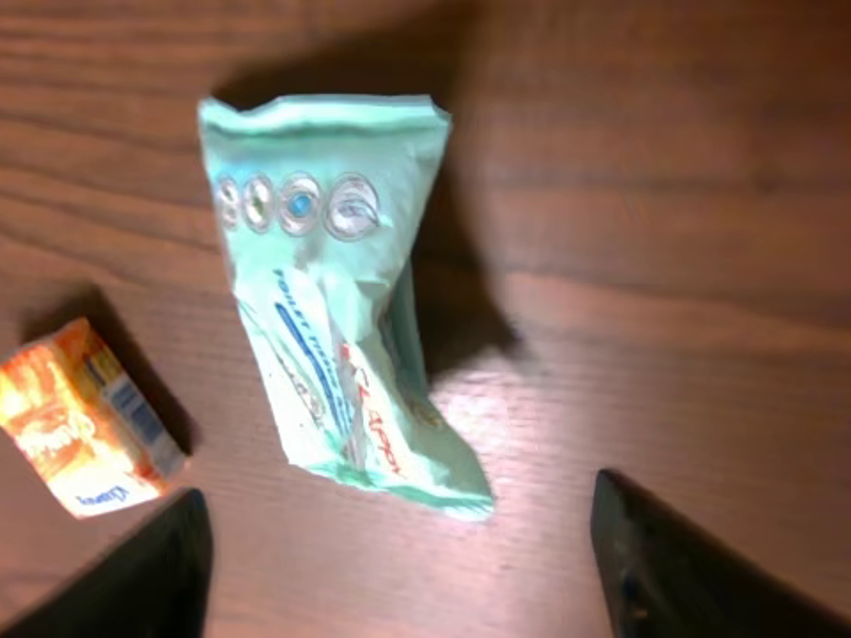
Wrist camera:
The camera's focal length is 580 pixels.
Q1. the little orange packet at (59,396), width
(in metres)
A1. 0.052

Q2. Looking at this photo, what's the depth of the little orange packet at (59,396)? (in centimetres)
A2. 21.2

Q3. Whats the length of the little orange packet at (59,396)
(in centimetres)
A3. 7.4

